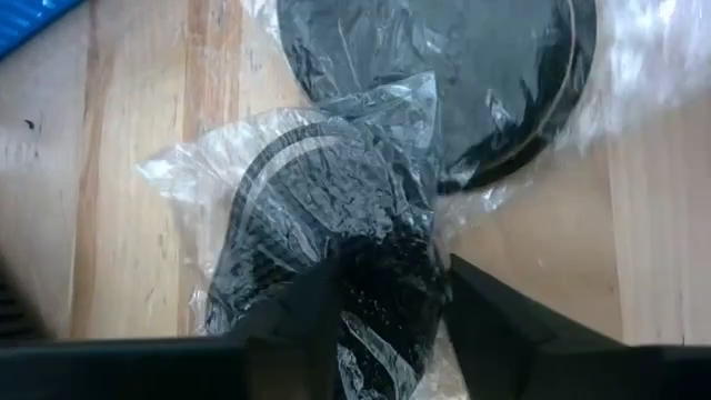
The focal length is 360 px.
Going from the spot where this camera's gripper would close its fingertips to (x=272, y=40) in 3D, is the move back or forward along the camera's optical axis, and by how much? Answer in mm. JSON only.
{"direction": "forward", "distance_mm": 24}

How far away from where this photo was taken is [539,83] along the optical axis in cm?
11.2

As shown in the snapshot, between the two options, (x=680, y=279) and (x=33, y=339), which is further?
(x=33, y=339)

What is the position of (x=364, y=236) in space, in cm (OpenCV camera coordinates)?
(0.2, 1.0, 10.7)

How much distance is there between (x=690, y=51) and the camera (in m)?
0.107

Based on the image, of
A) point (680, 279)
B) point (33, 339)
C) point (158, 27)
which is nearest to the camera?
point (680, 279)

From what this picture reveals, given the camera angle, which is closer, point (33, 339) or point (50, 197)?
point (33, 339)

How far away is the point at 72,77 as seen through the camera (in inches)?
6.17

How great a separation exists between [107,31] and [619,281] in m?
0.216

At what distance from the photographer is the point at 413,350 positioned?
10.4 cm

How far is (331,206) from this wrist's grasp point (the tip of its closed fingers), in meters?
0.026

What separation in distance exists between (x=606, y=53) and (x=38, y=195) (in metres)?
0.228

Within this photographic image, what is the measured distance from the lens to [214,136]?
132 millimetres

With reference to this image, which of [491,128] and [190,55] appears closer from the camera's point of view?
[491,128]

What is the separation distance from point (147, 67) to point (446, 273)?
0.472 ft

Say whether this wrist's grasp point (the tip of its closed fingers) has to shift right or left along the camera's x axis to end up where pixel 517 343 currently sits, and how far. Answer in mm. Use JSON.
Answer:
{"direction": "right", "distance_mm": 18}

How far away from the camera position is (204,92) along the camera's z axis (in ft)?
0.456

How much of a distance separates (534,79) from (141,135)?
0.484 ft

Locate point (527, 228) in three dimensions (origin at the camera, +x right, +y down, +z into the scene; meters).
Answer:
(0.054, 0.008, 0.115)

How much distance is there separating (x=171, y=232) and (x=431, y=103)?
10.6 cm

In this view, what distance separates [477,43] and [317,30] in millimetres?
55

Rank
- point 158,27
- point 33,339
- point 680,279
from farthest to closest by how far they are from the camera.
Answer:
point 158,27 > point 33,339 > point 680,279

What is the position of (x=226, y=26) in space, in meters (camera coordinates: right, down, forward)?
(-0.052, -0.069, 0.139)

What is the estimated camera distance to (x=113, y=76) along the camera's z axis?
15.2 centimetres

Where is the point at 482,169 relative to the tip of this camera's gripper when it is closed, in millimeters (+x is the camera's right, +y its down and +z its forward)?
(30, -30, 5)

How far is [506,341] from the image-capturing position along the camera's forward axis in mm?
67

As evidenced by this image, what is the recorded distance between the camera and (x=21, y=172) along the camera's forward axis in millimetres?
160
